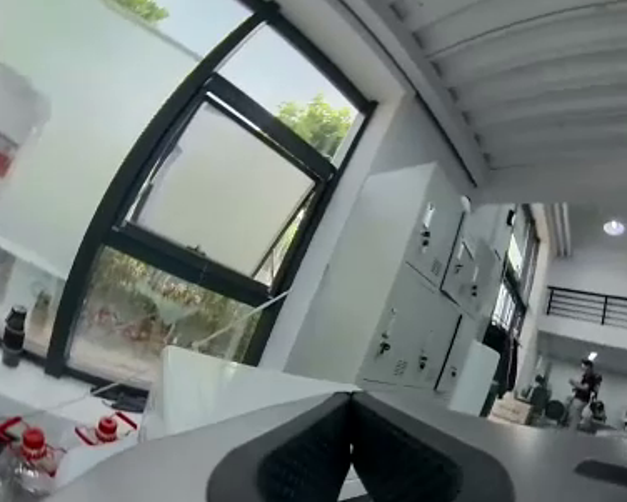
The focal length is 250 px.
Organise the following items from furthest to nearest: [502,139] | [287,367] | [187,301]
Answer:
[502,139] → [187,301] → [287,367]

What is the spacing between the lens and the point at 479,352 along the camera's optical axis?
4.154ft

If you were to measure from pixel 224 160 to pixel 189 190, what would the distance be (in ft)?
0.816

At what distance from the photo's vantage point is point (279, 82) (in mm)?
1419

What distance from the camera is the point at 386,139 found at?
139.9 centimetres

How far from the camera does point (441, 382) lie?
1074mm

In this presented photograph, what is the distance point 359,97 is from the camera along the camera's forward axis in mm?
1675

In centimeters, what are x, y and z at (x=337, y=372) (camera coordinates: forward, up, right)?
(84.0, -43.9, 8.0)

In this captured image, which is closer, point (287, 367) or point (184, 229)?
point (287, 367)

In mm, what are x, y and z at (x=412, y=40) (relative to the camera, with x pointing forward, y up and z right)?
(1345, 1425, 608)

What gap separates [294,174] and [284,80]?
23.58 inches

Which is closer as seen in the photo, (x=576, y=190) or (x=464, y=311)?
(x=464, y=311)

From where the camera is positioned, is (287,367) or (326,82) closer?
(287,367)

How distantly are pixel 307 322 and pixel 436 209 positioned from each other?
75.4 cm

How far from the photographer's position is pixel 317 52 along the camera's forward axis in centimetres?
148.0

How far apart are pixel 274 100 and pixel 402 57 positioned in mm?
864

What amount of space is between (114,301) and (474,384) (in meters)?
2.075

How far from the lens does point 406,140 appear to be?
1526mm

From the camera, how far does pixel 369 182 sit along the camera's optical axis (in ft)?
4.176

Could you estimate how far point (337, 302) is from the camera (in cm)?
102.6

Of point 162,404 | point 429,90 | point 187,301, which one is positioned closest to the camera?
point 162,404

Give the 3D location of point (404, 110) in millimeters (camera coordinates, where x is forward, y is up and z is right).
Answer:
(1484, 934, 570)

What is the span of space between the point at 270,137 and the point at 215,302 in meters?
0.951
